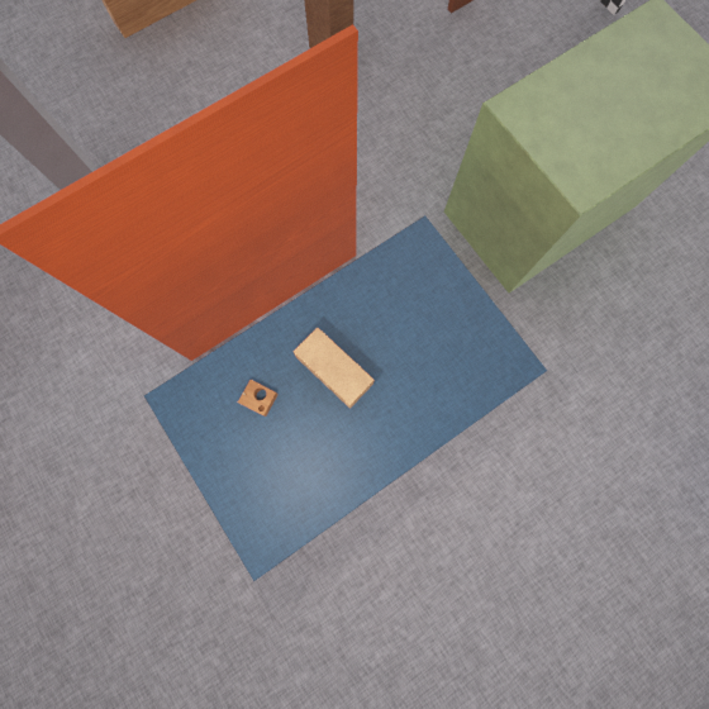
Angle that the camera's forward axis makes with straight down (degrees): 13
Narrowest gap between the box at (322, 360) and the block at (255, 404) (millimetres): 97
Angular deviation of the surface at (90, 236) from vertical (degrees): 0
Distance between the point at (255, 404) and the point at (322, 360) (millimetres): 194
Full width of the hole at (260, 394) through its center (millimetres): 31
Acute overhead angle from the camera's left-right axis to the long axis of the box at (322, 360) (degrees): 43
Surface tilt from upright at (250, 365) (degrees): 90
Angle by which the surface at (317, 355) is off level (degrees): 0
